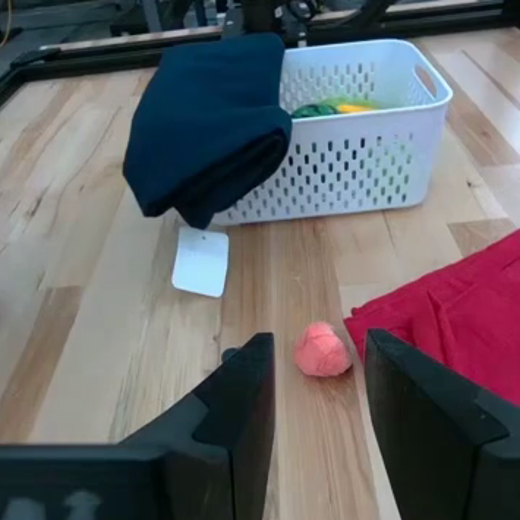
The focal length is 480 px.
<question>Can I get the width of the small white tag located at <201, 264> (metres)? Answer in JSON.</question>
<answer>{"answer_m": 0.035}</answer>
